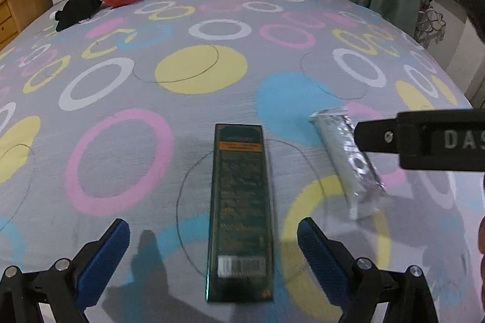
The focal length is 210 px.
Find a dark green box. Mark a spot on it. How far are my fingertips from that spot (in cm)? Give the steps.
Where the fingertips would meet: pixel (212, 215), depth ≈ 13.1 cm
Dark green box: pixel (239, 274), depth ≈ 9.5 cm
Ahead = object depth - fingertip depth = 9.5 - 13.1 = -3.6 cm
Right of the fingertips ≈ 1.3 cm
Down from the fingertips ≈ 2.3 cm
Straight-line distance = √(ahead² + right² + down²) = √((-3.6)² + 1.3² + 2.3²) = 4.5 cm
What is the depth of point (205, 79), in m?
0.21
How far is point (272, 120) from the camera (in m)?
0.18
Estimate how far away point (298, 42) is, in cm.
27.6
